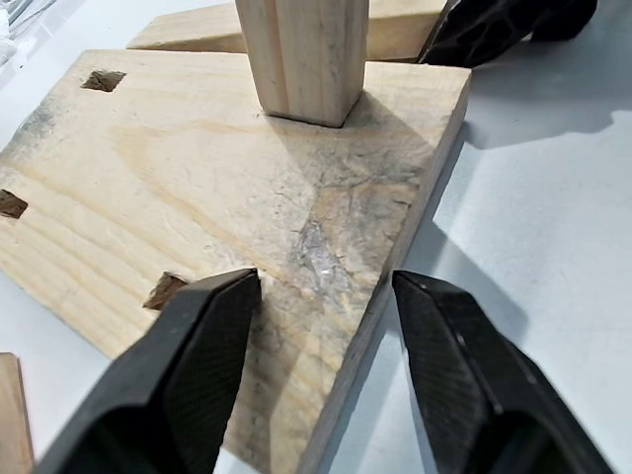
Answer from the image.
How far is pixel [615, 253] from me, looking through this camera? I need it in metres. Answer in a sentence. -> From the viewpoint of this photo, pixel [615, 253] is 0.100 metres away.
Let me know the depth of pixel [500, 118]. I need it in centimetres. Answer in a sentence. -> In this image, the depth of pixel [500, 118] is roughly 13.3 centimetres.
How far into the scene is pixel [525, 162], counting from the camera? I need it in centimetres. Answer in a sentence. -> The distance from the camera to pixel [525, 162] is 12.2 centimetres.
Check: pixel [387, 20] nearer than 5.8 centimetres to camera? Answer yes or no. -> No.
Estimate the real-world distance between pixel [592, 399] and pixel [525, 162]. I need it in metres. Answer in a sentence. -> The 3D distance between pixel [592, 399] and pixel [525, 162] comes to 0.088 metres.
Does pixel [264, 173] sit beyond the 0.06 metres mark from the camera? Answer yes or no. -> Yes.
